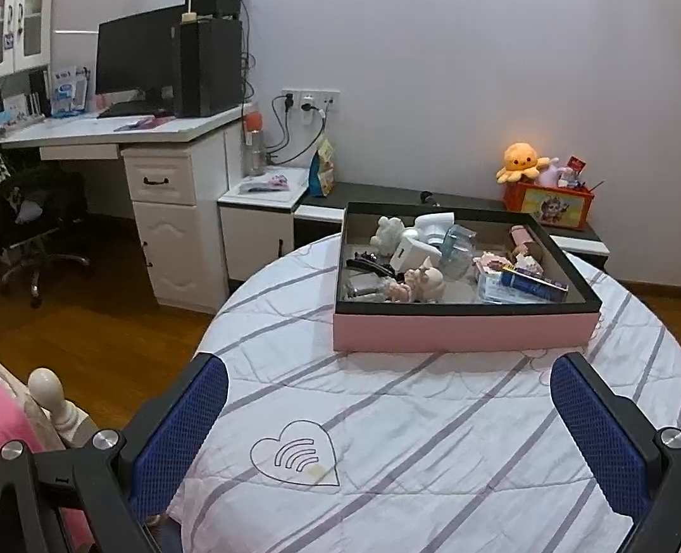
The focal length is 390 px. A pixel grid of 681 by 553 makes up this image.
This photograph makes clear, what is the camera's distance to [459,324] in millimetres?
356

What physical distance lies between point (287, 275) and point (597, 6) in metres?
1.601

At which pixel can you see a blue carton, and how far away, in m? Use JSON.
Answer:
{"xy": [533, 283], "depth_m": 0.391}

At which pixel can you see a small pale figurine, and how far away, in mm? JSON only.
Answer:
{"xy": [424, 283], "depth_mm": 415}

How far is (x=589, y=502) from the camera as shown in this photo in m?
0.217

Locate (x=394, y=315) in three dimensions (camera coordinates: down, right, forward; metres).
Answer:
(0.036, 0.049, 0.354)

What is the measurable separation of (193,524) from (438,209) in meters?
0.486

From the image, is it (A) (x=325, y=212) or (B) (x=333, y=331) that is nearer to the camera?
(B) (x=333, y=331)

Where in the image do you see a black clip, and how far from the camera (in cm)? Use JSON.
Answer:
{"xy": [365, 264], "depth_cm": 49.1}

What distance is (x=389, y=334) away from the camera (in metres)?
0.365

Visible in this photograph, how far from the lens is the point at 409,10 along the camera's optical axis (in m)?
1.224

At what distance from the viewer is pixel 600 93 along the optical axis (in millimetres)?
1208

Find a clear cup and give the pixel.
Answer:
[459,251]

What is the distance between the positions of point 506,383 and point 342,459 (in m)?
0.170

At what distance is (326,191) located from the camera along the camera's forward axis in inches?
59.46

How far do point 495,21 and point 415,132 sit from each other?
571mm

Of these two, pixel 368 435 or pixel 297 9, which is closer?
pixel 368 435

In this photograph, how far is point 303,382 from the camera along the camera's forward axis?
13.38 inches

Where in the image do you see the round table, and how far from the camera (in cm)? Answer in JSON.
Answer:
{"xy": [446, 460], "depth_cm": 27.0}

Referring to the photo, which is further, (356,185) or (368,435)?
(356,185)

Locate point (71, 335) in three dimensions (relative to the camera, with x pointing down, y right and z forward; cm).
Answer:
(26.5, -112.5, 132.8)

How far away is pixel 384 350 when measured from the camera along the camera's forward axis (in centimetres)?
37.5
